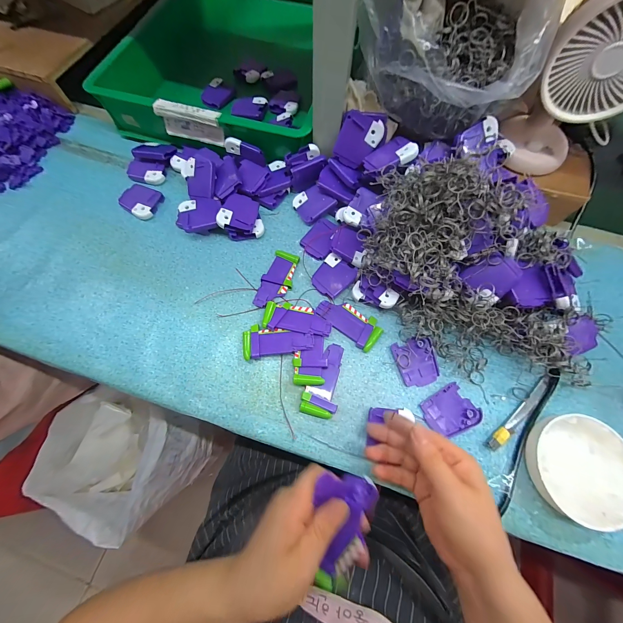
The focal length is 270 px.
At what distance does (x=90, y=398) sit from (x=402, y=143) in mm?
848

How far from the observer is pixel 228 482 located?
439mm

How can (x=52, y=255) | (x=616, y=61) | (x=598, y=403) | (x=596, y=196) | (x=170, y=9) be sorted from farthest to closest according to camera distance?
(x=596, y=196) > (x=170, y=9) > (x=52, y=255) > (x=598, y=403) > (x=616, y=61)

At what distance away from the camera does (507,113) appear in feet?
1.44

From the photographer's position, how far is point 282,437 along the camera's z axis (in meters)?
0.32

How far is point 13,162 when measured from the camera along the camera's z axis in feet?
1.38

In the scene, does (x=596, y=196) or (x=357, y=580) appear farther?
(x=596, y=196)

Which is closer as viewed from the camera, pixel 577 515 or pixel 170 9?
pixel 577 515

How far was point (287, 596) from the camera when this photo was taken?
20.3cm

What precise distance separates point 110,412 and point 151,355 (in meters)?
0.48

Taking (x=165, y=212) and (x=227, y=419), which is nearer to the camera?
(x=227, y=419)

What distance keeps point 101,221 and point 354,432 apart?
0.47 meters

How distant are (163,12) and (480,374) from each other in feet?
2.61

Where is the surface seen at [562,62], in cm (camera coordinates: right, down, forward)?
(26.3, -26.2, 28.1)

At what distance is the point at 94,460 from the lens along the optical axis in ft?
2.16

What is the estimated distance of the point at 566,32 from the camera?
0.26 metres

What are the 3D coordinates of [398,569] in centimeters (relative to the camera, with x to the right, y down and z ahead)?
(9.6, 28.7, 29.8)

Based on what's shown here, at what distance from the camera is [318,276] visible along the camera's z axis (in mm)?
380

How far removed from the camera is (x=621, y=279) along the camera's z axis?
0.39 meters

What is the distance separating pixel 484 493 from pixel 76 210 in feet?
2.06

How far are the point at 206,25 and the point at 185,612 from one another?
0.92 m

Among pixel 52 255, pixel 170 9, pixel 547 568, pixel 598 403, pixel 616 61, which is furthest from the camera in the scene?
pixel 547 568

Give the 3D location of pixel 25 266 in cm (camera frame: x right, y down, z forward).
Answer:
(-40.4, -6.4, 37.8)
